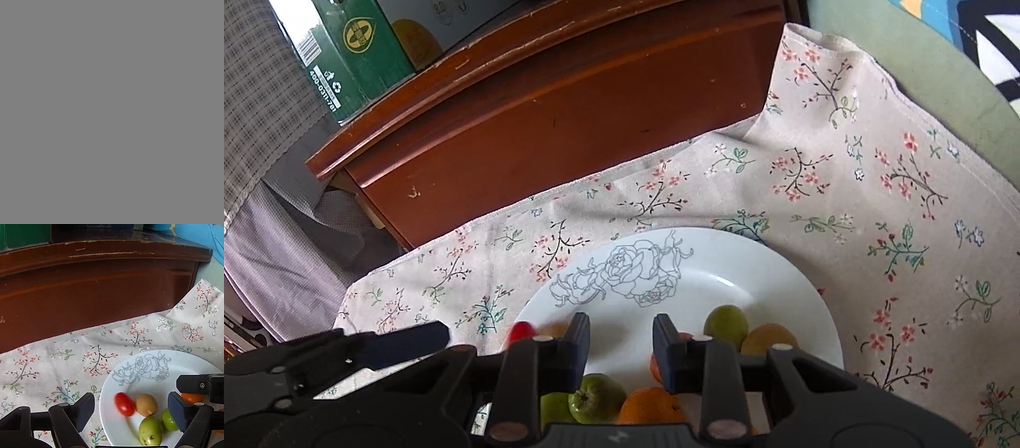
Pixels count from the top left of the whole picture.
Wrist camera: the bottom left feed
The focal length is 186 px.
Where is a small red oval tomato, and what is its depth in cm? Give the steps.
Location: (124, 404)
Edges: (114, 394), (133, 413)
Span in the image = √((133 − 114)² + (413 − 394)²) = 27 px
True span ≈ 3.3 cm
Distance = focal length × true span ÷ span in the image = 186 × 3.3 ÷ 27 = 22.7 cm
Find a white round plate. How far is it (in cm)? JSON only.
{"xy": [186, 361], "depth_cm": 28.9}
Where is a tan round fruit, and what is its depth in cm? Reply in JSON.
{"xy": [146, 404], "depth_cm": 21.1}
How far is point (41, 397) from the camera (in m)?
0.22
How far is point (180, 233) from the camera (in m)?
0.37
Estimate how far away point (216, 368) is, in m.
0.28
